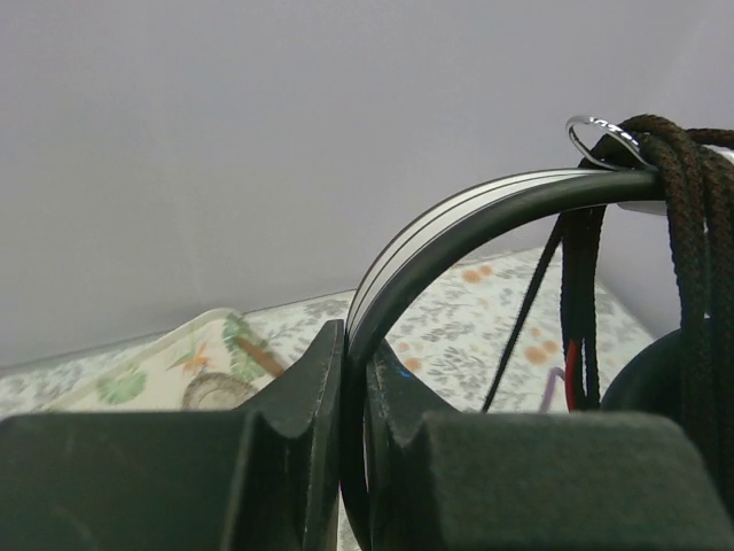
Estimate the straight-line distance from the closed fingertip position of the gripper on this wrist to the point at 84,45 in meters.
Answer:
0.490

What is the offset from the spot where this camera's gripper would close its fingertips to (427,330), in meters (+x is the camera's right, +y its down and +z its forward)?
(0.126, 0.072, 0.660)

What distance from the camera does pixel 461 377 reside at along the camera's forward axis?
74.7cm

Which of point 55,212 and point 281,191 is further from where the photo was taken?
point 281,191

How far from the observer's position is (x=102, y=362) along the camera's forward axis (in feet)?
2.329

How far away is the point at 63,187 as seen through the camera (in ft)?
1.790

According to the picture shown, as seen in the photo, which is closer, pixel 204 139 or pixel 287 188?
pixel 204 139

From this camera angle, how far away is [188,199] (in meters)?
0.620

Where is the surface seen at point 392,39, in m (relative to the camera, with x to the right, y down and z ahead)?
(0.044, -0.305, 0.568)

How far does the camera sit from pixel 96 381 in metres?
0.670

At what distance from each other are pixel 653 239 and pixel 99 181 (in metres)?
0.937

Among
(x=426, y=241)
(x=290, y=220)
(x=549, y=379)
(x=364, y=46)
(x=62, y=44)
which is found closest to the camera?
(x=426, y=241)

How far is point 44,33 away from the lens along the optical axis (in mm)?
440

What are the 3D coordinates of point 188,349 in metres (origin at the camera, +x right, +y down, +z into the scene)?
(-0.276, 0.114, 0.730)

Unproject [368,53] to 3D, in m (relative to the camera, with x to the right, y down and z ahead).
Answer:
(0.014, -0.287, 0.569)

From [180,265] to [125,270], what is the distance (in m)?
0.077

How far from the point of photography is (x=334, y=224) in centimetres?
74.9

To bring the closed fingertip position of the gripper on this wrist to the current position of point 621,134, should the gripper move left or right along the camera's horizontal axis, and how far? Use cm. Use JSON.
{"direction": "right", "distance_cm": 6.7}

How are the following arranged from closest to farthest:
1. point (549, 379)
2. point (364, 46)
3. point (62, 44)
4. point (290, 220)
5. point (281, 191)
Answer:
point (62, 44) → point (364, 46) → point (281, 191) → point (290, 220) → point (549, 379)

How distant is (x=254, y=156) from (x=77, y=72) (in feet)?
0.710

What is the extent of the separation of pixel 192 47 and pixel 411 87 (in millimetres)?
289

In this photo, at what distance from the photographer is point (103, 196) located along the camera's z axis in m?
0.573

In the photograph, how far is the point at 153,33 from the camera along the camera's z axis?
18.62 inches

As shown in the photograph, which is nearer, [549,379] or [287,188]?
[287,188]

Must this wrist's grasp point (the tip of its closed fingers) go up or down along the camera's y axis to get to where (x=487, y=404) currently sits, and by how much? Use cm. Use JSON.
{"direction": "down", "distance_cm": 17.4}

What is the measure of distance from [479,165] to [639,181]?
0.706 meters

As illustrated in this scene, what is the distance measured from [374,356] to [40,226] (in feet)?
2.034
